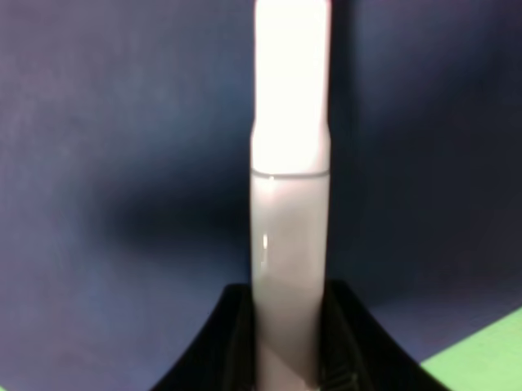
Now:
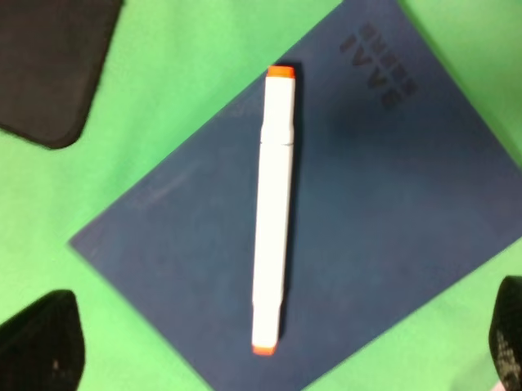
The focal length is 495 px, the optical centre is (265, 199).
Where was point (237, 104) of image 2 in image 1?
out of view
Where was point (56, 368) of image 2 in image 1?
on the gripper
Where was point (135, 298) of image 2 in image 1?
out of view
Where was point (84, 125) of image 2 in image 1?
out of view
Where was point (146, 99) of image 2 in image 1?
out of view
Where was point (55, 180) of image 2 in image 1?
out of view
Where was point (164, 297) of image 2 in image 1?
out of view
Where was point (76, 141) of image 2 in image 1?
out of view
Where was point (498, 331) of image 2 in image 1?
on the gripper
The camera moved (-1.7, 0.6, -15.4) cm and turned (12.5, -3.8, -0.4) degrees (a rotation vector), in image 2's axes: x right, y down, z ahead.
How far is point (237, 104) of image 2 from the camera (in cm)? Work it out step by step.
Match in image 1: out of view, so can't triangulate
Depth by eye ≈ 26.2 cm
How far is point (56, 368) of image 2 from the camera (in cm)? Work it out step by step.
Match in image 1: it moves with the camera, so can't triangulate
Depth by eye ≈ 10.9 cm
